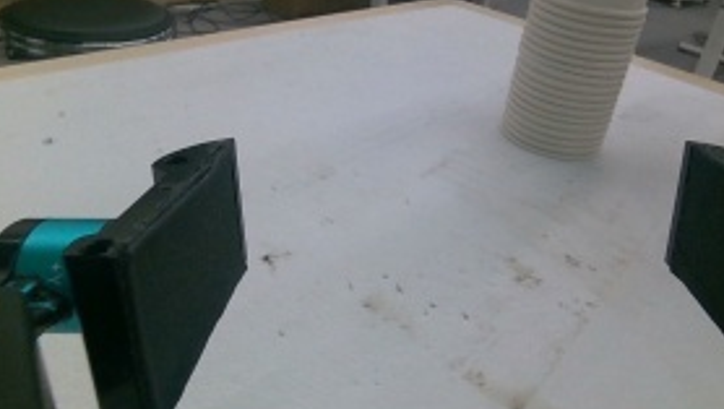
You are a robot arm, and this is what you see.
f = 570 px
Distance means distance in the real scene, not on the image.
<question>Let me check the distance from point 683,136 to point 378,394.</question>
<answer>about 0.360m</answer>
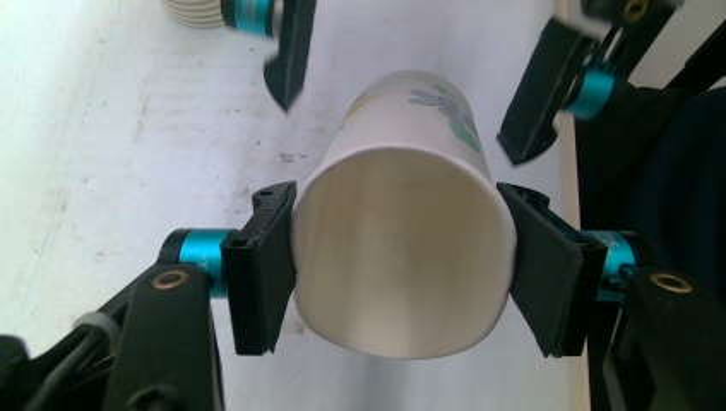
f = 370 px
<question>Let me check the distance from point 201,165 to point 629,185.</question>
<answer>about 0.331m</answer>
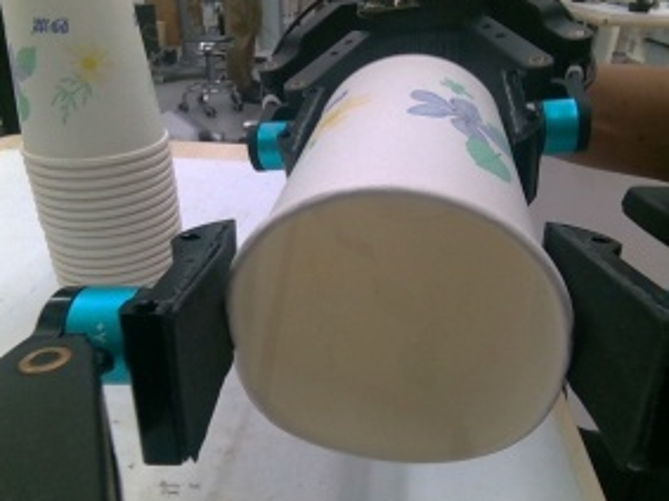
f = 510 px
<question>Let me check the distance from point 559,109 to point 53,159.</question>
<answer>about 0.221m</answer>
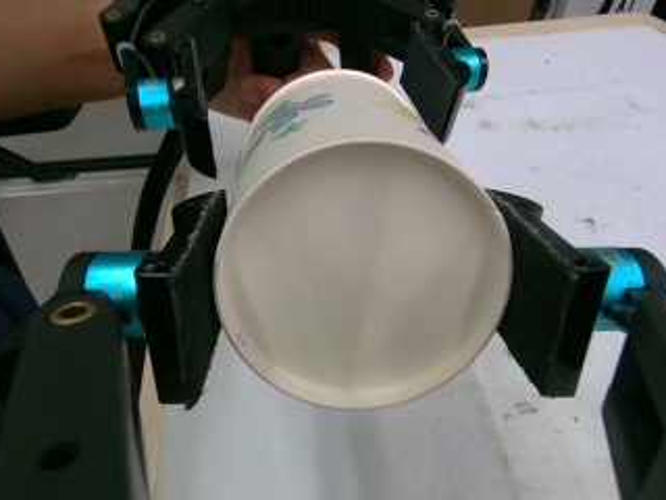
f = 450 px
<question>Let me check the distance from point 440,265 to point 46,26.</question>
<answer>about 0.311m</answer>
